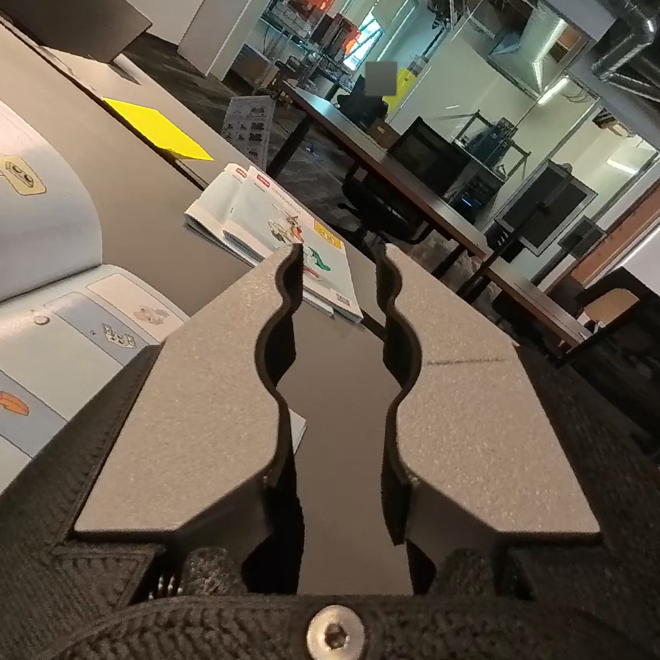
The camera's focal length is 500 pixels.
Of the yellow sheet near <156, 126> and the point at <138, 59>, the more distant from the viewpoint is the point at <138, 59>.
Measured in 3D, the distance from the point at <443, 394> to the point at <138, 59> is 453 centimetres.
Between the point at <443, 394> and the point at <626, 360>, the nearer to the camera turns out to be the point at <443, 394>.
The camera sees the point at <581, 286> at a depth of 461 centimetres.
The point at <99, 111> sits 38 centimetres from the camera.
The distance from the camera to the point at <249, 231> is 37 centimetres.
